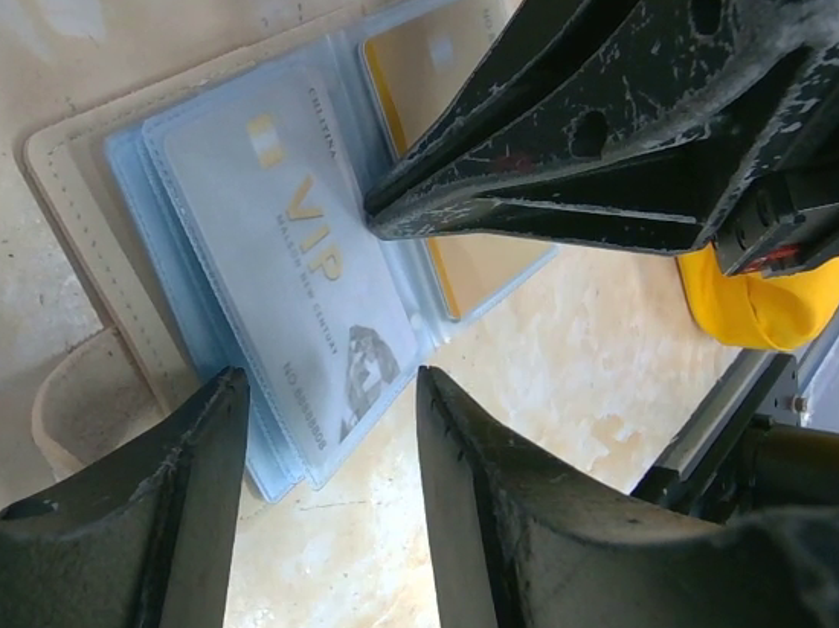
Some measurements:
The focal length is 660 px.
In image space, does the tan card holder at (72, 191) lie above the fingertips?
yep

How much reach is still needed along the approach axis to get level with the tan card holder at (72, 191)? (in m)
0.019 metres

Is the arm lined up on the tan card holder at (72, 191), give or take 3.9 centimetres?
nope

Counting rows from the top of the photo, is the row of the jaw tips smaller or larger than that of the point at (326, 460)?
smaller

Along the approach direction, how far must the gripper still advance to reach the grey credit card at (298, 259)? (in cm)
2.7 centimetres

